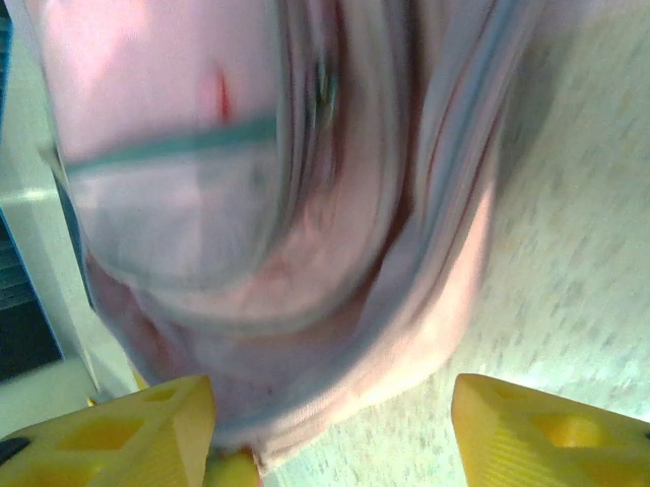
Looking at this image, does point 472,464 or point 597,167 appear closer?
point 472,464

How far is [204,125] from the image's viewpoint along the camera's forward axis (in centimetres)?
14.0

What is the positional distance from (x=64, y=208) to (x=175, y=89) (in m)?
0.371

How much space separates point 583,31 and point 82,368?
0.702 metres

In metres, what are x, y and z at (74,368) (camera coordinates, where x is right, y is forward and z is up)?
(-0.379, 0.592, -0.183)

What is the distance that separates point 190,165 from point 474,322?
0.408 ft

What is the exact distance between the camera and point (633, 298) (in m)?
0.119

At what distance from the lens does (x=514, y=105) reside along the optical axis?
0.126m

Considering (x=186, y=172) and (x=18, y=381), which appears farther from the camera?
(x=18, y=381)

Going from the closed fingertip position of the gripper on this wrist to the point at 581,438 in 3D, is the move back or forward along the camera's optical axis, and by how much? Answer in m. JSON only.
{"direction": "back", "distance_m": 0.023}

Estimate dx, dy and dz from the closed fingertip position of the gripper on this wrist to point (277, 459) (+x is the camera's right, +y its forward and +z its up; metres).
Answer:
(-0.022, 0.075, -0.055)

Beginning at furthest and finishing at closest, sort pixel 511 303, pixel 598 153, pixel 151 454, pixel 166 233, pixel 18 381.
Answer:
pixel 18 381 > pixel 166 233 > pixel 511 303 > pixel 598 153 > pixel 151 454

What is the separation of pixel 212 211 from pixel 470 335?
111mm

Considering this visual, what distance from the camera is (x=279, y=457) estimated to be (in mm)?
166

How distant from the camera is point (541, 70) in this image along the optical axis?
11.8 centimetres

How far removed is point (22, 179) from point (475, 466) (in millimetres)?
672

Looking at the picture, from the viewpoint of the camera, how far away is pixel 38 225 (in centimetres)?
56.6

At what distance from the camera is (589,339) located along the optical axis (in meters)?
0.130

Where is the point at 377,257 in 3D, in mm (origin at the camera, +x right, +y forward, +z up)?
(17, 136, -3)

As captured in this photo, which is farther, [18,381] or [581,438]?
[18,381]

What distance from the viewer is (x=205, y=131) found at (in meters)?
0.140

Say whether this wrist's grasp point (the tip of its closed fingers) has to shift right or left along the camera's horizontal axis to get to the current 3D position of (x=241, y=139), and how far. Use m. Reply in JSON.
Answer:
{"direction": "left", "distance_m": 0.030}

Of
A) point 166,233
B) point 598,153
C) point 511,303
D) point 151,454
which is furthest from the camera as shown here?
point 166,233

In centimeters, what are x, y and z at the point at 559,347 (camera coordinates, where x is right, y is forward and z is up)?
(8.1, 13.7, -3.5)

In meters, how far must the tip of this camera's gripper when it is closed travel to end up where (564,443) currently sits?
0.047

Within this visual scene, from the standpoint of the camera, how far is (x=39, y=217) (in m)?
0.549

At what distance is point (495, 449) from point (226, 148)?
0.379 ft
